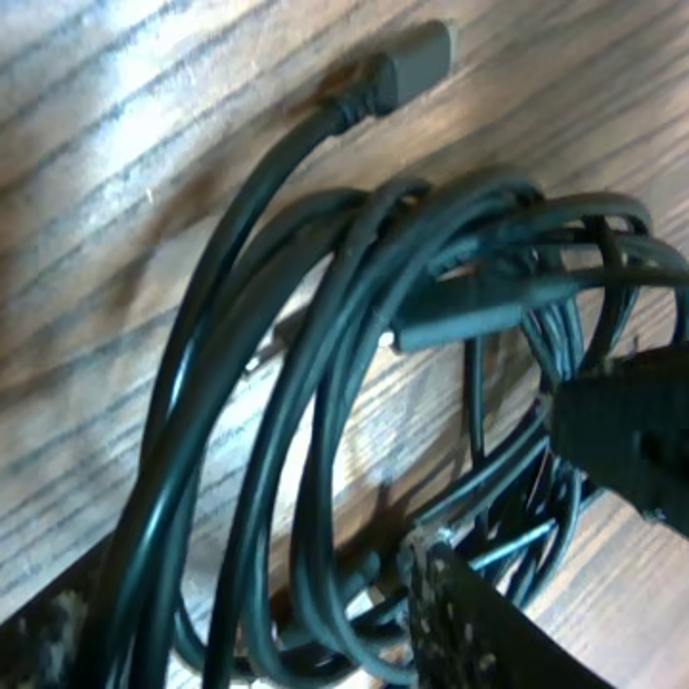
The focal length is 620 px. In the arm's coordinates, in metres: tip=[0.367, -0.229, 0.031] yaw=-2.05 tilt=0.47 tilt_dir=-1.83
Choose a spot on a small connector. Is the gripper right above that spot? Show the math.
Small connector: pixel (408, 67)
Going straight down, the gripper lands at: (191, 445)
Gap right in the picture ~ 0.044 m
Gap up in the picture ~ 0.074 m
Picture right, in the arm's axes = (cos(yaw), sin(yaw)) = (cos(-2.05), sin(-2.05)) = (-0.461, -0.887)
Picture up, in the arm's axes = (-sin(yaw), cos(yaw)) = (0.887, -0.461)
Move = gap right * picture right + gap up * picture up = 0.044 * (-0.461, -0.887) + 0.074 * (0.887, -0.461) = (0.045, -0.073) m
Target = tip + move = (0.367, -0.229) + (0.045, -0.073) = (0.412, -0.302) m
Length of the move = sqrt(0.045**2 + (-0.073)**2) = 0.086 m
Lined up (within 0.02 m)? 0.086 >= 0.02, so no
